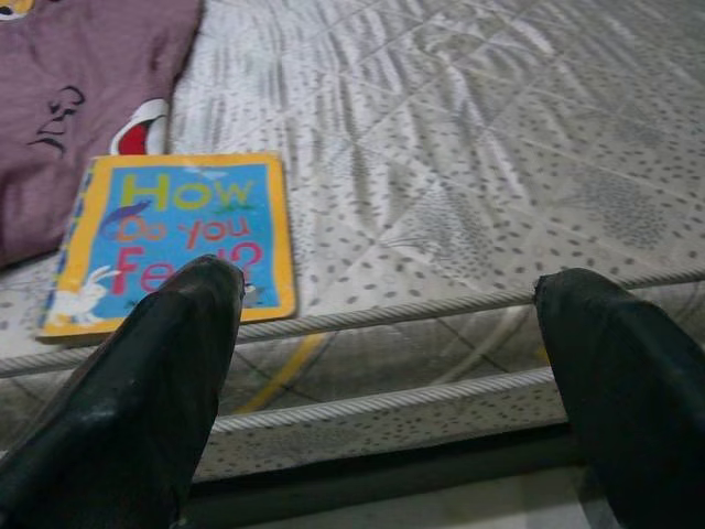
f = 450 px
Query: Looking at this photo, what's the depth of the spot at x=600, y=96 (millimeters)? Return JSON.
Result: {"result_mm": 510}
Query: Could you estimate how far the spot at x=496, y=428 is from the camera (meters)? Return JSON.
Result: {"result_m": 0.429}
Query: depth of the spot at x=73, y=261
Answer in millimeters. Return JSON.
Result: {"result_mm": 325}
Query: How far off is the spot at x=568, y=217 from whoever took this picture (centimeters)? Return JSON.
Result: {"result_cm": 38.6}
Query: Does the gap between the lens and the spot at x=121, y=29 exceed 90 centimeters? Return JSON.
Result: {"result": false}
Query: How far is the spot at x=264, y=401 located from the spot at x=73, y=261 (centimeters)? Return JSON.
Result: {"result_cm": 17.3}
